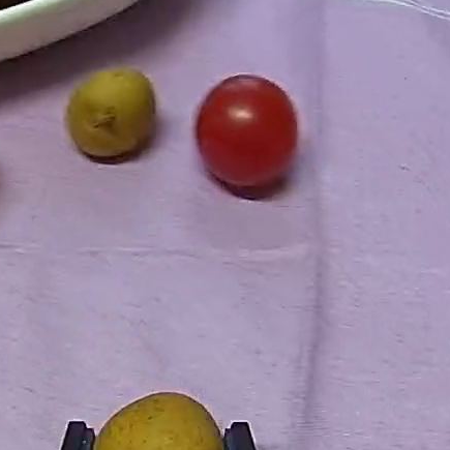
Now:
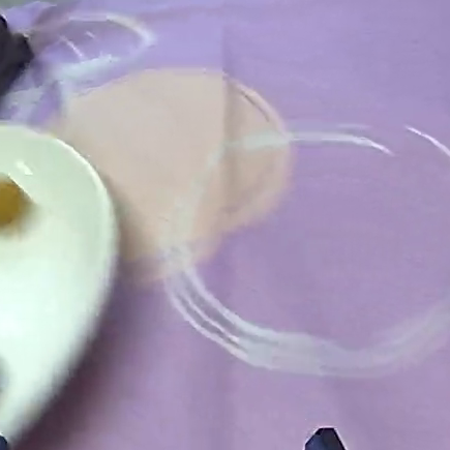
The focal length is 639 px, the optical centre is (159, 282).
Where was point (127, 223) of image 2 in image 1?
out of view
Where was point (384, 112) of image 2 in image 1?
out of view
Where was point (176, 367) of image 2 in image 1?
out of view
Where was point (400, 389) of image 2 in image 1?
out of view
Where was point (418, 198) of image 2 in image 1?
out of view
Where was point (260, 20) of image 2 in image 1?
out of view
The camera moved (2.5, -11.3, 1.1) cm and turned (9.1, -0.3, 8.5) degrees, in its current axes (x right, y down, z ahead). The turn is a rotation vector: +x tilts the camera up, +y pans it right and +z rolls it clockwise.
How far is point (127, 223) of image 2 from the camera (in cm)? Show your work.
Match in image 1: out of view, so can't triangulate
Depth ≈ 29.8 cm
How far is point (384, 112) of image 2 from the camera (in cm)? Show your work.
Match in image 1: out of view, so can't triangulate
Depth ≈ 31.8 cm
